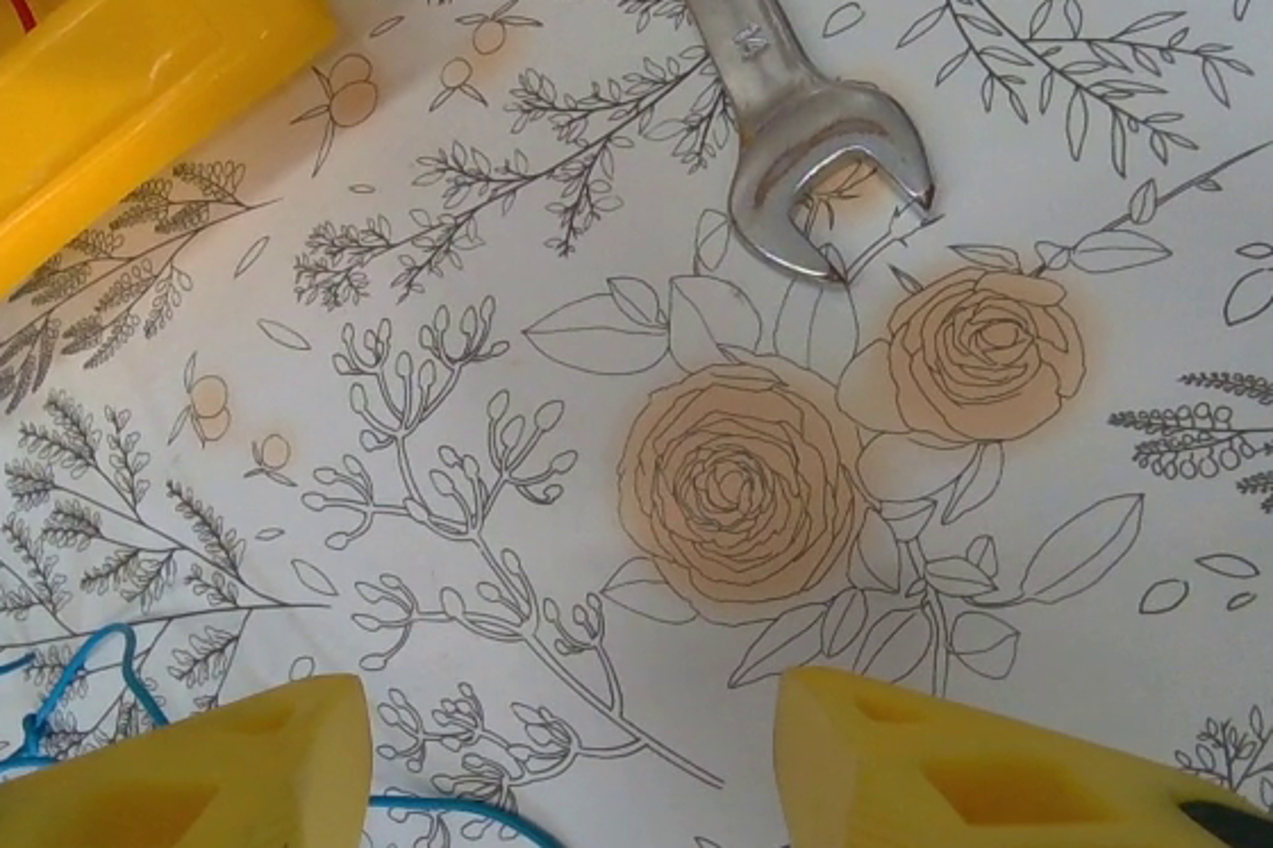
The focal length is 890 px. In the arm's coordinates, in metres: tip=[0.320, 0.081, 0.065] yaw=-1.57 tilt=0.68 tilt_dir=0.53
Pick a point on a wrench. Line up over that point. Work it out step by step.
Wrench: at (737, 35)
Where the gripper would land: (693, 638)
Error right in the image ≈ 0.013 m
Error up in the image ≈ 0.097 m
Image right, in the arm's axes = (cos(yaw), sin(yaw)) = (cos(-1.57), sin(-1.57)) = (0.001, -1.000)
Image up, in the arm's axes = (-sin(yaw), cos(yaw)) = (1.000, 0.001)
Move = error right * image right + error up * image up = 0.013 * (0.001, -1.000) + 0.097 * (1.000, 0.001) = (0.097, -0.013) m
New position = tip + move = (0.320, 0.081) + (0.097, -0.013) = (0.417, 0.068) m
Distance to move = sqrt(0.097^2 + (-0.013)^2) = 0.098 m
Lined up already (within 0.02 m)? 0.098 >= 0.02, so no
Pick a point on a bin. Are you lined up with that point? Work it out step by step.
Bin: at (80, 82)
Where the gripper would land: (693, 638)
Error right in the image ≈ -0.089 m
Error up in the image ≈ 0.092 m
Image right, in the arm's axes = (cos(yaw), sin(yaw)) = (cos(-1.57), sin(-1.57)) = (0.001, -1.000)
Image up, in the arm's axes = (-sin(yaw), cos(yaw)) = (1.000, 0.001)
Move = error right * image right + error up * image up = -0.089 * (0.001, -1.000) + 0.092 * (1.000, 0.001) = (0.092, 0.089) m
New position = tip + move = (0.320, 0.081) + (0.092, 0.089) = (0.412, 0.170) m
Distance to move = sqrt(0.092^2 + 0.089^2) = 0.128 m
Lined up (within 0.02 m)? 0.128 >= 0.02, so no
